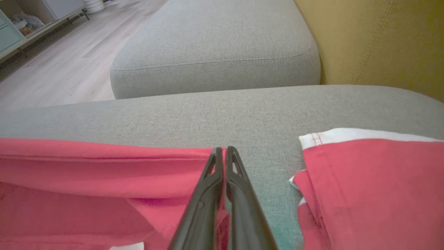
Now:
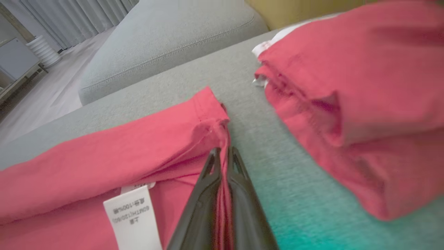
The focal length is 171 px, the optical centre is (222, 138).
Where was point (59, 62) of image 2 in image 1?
[102, 12]
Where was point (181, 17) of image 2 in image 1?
[233, 23]
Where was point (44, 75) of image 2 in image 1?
[85, 21]
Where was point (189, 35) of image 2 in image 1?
[235, 50]
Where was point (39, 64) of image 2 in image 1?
[82, 9]
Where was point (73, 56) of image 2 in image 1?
[117, 9]
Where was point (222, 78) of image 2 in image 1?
[256, 151]
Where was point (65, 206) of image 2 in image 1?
out of view
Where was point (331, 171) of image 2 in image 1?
out of view
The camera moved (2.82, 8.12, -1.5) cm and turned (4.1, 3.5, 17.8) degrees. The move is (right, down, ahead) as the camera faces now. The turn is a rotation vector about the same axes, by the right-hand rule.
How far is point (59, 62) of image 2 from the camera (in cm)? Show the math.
In image 1: (102, 12)
Lens distortion: too large to triangulate
Estimated depth ≈ 234.9 cm
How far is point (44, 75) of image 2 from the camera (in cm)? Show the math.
In image 1: (85, 21)
Lens distortion: too large to triangulate
Estimated depth ≈ 216.1 cm
